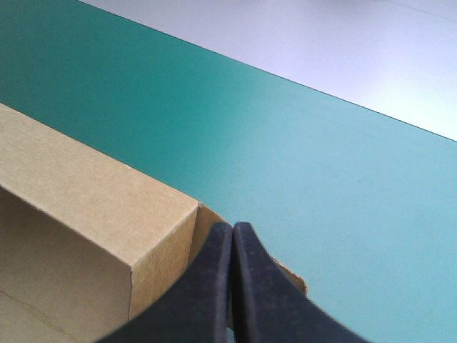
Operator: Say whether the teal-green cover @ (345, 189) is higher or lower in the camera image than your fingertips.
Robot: Higher
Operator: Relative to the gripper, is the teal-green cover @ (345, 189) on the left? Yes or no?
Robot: No
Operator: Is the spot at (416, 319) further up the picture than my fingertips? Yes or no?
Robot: No
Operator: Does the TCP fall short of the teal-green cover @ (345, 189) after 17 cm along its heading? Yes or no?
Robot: Yes
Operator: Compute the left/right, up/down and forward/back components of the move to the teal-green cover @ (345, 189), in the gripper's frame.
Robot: 16.6 cm to the right, 15.2 cm down, 35.4 cm forward
